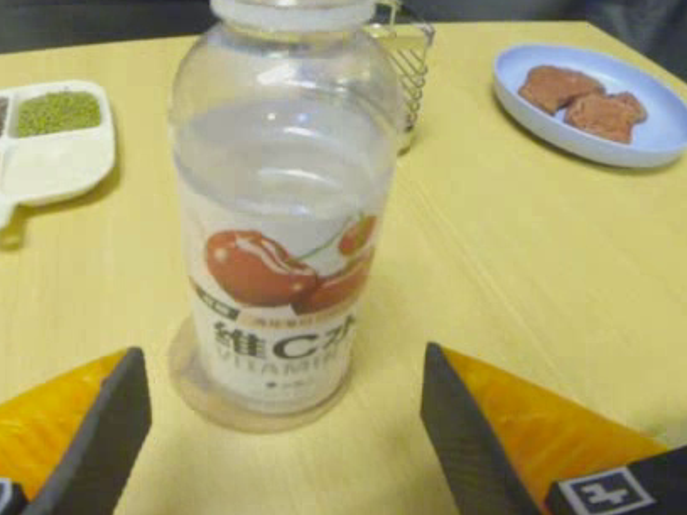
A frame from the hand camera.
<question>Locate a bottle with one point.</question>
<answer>(286, 195)</answer>
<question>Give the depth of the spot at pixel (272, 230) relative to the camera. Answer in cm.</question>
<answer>About 13.0 centimetres</answer>
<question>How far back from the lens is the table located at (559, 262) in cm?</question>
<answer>About 31.2 centimetres</answer>
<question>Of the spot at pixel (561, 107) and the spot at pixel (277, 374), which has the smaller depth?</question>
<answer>The spot at pixel (277, 374)</answer>
